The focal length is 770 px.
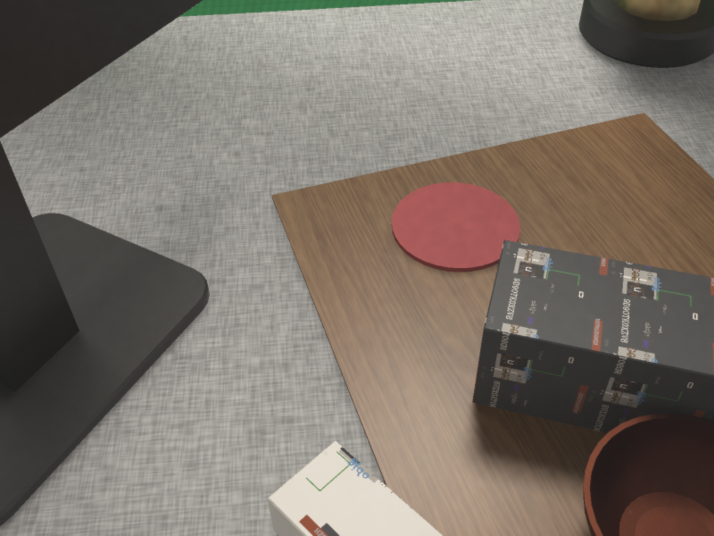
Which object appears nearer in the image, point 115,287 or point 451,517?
point 451,517

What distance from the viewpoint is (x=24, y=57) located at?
42.5 centimetres

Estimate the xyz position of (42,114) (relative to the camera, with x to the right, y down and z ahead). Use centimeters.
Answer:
(-28.4, -13.8, 69.8)

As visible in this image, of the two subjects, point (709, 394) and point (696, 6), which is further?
point (696, 6)

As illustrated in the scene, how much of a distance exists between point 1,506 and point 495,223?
0.371 meters

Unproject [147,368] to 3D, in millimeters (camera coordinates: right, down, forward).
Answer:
(-132, 64, 489)

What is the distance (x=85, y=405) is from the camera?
462 mm

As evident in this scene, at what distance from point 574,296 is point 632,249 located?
14.9 cm

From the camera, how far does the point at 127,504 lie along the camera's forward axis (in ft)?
1.401

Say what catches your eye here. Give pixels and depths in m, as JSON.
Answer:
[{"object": "coaster", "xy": [454, 226], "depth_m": 0.573}]

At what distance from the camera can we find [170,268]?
21.36 inches

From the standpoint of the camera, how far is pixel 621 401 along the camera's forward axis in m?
0.427

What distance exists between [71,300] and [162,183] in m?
0.141

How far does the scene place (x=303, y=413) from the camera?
1.533 feet

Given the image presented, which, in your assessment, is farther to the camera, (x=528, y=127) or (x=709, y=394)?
(x=528, y=127)

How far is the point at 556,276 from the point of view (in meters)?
0.444

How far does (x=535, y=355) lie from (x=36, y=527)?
0.286 metres

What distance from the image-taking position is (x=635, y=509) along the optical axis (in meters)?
0.412
